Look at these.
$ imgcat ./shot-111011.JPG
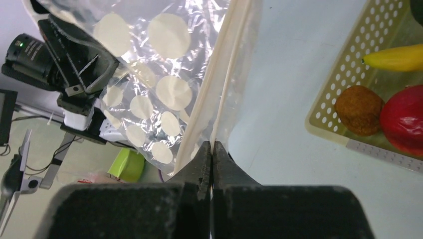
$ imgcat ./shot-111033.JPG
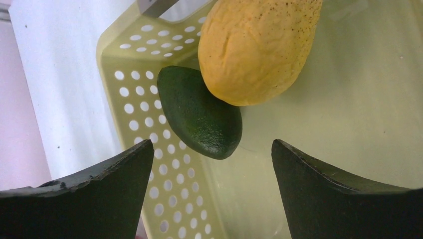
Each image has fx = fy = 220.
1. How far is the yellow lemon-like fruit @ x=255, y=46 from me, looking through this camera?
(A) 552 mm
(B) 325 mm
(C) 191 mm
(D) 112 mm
D
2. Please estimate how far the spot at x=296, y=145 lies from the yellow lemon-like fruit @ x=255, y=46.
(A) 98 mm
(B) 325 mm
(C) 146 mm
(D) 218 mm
A
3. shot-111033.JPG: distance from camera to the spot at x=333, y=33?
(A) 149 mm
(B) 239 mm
A
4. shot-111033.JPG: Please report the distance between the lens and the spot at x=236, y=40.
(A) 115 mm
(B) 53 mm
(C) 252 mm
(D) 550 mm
A
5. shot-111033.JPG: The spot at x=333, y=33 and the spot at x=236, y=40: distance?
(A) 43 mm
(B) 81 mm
B
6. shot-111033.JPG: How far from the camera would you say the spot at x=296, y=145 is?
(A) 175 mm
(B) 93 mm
A
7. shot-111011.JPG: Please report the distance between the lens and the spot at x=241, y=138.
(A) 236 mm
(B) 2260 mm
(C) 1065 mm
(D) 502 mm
D
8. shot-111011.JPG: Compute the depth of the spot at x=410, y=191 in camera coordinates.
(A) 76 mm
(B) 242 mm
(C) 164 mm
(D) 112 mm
B
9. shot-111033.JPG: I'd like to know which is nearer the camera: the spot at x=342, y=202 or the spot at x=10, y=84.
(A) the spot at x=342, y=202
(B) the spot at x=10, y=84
A
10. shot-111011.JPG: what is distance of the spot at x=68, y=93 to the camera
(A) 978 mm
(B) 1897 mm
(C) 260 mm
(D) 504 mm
C
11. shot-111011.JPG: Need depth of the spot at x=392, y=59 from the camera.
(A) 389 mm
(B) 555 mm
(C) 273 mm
C
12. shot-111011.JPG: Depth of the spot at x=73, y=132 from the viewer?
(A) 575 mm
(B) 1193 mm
A
